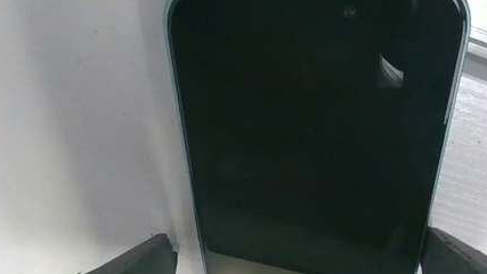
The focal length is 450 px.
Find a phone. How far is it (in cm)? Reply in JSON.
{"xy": [315, 80], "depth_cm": 10.5}
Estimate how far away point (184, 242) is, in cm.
15.2
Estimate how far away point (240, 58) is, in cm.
10.2
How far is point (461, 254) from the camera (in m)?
0.115
